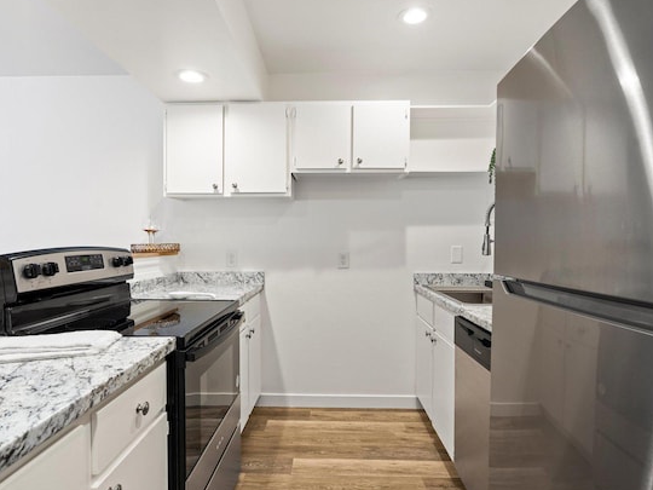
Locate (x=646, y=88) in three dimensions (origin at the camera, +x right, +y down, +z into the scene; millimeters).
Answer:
(521, -254, 607)

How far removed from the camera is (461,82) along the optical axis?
9.27ft

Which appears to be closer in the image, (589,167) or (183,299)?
(589,167)

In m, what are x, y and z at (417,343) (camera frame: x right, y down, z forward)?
(0.67, 0.73, 2.68)

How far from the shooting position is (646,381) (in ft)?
1.97

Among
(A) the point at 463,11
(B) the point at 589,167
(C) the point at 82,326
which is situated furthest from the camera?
(A) the point at 463,11

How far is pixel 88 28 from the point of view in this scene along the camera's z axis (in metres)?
1.61

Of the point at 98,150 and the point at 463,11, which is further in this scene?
the point at 98,150

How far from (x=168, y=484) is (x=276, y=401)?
5.70ft

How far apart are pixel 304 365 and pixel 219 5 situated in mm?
2329

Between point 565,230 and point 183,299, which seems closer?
point 565,230

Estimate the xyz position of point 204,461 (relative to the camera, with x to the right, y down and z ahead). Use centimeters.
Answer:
(-45, 80, 132)

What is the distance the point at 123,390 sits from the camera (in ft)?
2.91

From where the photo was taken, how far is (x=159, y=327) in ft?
4.22

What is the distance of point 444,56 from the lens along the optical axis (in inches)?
103

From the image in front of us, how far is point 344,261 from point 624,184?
2.21 m

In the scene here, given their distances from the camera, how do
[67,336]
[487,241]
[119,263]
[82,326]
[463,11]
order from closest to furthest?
1. [67,336]
2. [82,326]
3. [119,263]
4. [463,11]
5. [487,241]

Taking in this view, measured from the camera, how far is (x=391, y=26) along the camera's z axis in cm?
223

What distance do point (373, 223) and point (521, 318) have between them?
1896 millimetres

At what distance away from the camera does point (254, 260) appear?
2801 mm

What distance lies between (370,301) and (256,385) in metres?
1.03

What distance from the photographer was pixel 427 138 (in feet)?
9.14

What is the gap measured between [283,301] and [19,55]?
2522 millimetres
